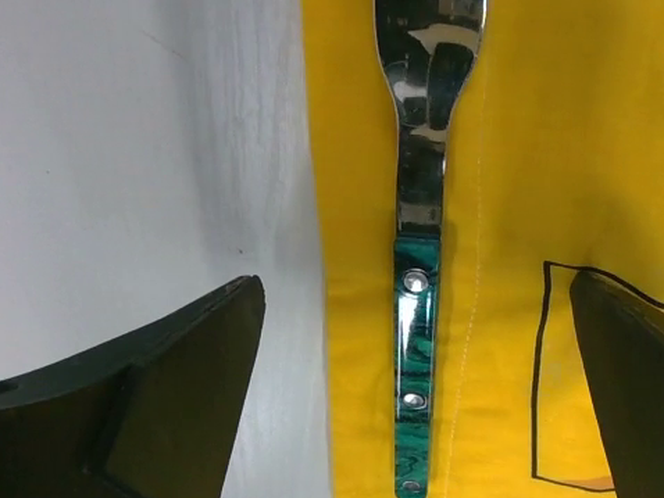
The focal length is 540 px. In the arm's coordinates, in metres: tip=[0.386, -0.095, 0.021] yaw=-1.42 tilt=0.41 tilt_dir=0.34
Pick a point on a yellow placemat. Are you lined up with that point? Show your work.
Yellow placemat: at (650, 132)
Spot straight below the gripper: (416, 289)
Gap right in the image ≈ 0.054 m
Gap up in the image ≈ 0.045 m
Image right, in the arm's axes = (cos(yaw), sin(yaw)) = (cos(-1.42), sin(-1.42)) = (0.150, -0.989)
Image up, in the arm's axes = (-sin(yaw), cos(yaw)) = (0.989, 0.150)
Move = gap right × image right + gap up × image up = 0.054 × (0.150, -0.989) + 0.045 × (0.989, 0.150) = (0.053, -0.047) m
Goal = tip + move = (0.386, -0.095) + (0.053, -0.047) = (0.439, -0.142) m
Length of the move = √(0.053² + (-0.047)²) = 0.071 m
Lined up (within 0.02 m)? 0.071 ≥ 0.02, so no
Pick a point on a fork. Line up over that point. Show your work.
Fork: at (428, 14)
Spot straight below the gripper: (416, 289)
Gap right in the image ≈ 0.003 m
Gap up in the image ≈ 0.071 m
Image right, in the arm's axes = (cos(yaw), sin(yaw)) = (cos(-1.42), sin(-1.42)) = (0.150, -0.989)
Image up, in the arm's axes = (-sin(yaw), cos(yaw)) = (0.989, 0.150)
Move = gap right × image right + gap up × image up = 0.003 × (0.150, -0.989) + 0.071 × (0.989, 0.150) = (0.071, 0.008) m
Goal = tip + move = (0.386, -0.095) + (0.071, 0.008) = (0.457, -0.087) m
Length of the move = √(0.071² + 0.008²) = 0.071 m
Already lined up (within 0.02 m)? 0.071 ≥ 0.02, so no
